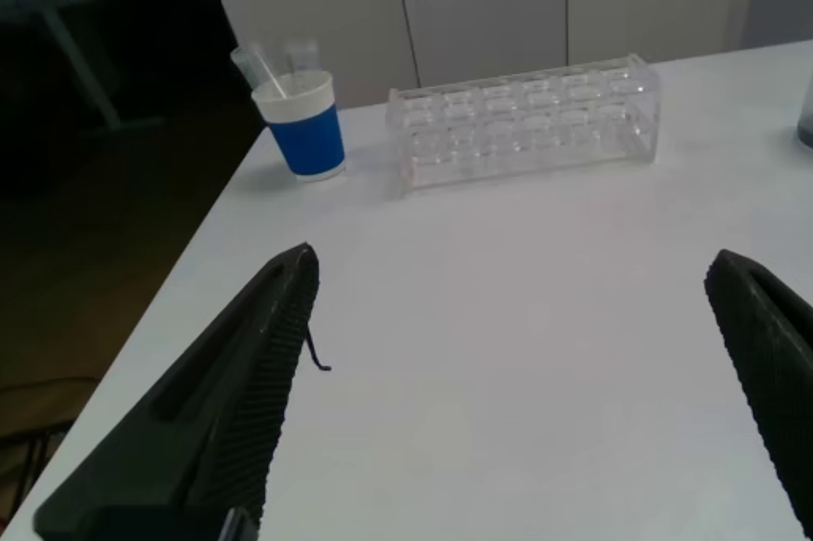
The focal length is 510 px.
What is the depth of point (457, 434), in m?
0.283
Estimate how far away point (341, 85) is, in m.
1.295
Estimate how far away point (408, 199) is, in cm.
47.4
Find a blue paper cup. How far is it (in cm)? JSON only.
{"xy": [300, 117], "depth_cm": 47.9}
